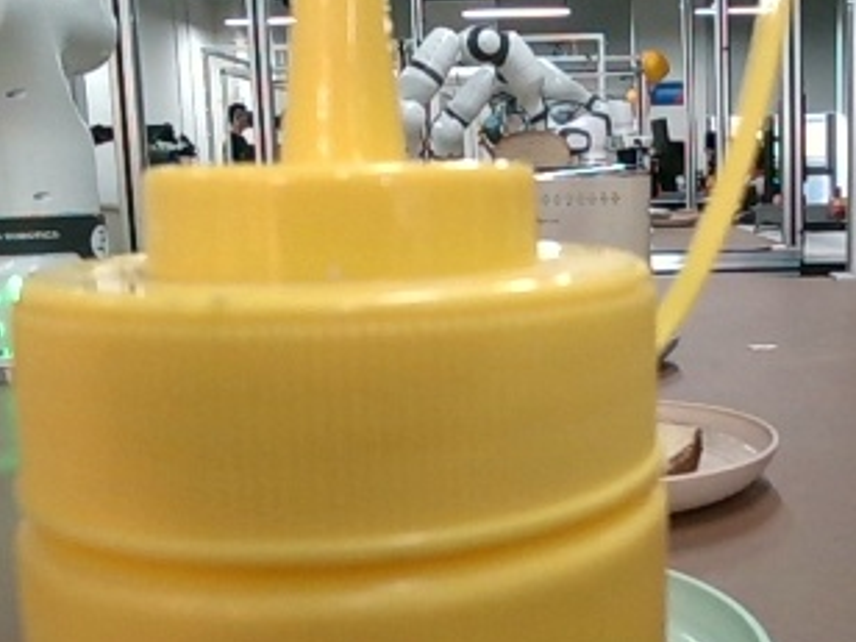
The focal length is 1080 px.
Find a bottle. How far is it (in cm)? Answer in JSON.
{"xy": [340, 546], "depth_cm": 8.7}
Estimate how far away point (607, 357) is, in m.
0.10
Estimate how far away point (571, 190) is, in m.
1.21
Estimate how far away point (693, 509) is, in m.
0.56
